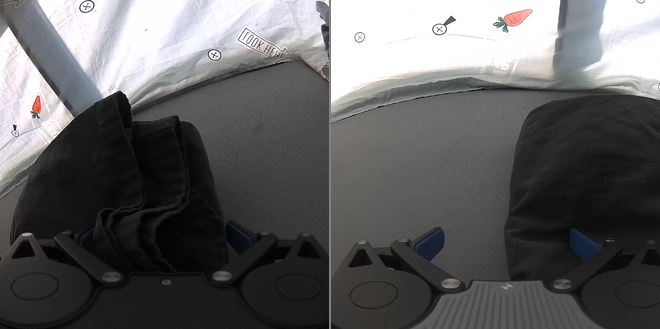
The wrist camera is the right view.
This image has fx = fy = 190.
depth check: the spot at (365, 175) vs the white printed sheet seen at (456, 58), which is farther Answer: The white printed sheet seen at (456, 58) is further away.
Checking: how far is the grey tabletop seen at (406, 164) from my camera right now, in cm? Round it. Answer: Its depth is about 24 cm.
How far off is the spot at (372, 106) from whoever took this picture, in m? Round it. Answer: 0.37 m from the camera.
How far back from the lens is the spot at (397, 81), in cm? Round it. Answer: Somewhere near 37 cm.
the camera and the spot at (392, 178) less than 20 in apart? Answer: Yep
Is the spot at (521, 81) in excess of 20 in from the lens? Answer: Nope
